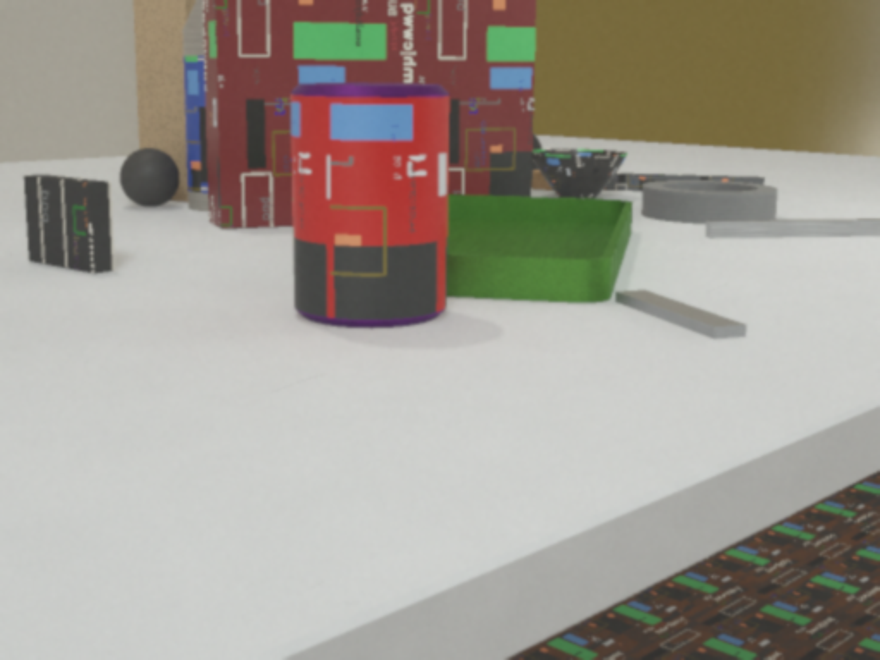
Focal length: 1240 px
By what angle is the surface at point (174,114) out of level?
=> Approx. 90°
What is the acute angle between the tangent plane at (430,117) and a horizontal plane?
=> Approx. 90°
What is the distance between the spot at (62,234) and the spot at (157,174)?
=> Approx. 0.288m
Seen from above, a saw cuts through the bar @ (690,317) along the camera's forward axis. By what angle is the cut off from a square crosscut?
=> Approx. 69°
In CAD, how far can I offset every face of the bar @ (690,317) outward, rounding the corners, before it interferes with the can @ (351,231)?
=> Approx. 0.093m
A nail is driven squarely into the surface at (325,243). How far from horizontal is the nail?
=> Approx. 0°
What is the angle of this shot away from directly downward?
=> Approx. 78°
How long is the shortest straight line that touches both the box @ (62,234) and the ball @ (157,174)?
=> Approx. 0.249m
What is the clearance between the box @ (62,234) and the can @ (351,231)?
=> Approx. 0.156m
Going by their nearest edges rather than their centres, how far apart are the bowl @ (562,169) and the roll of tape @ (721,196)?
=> Approx. 0.066m
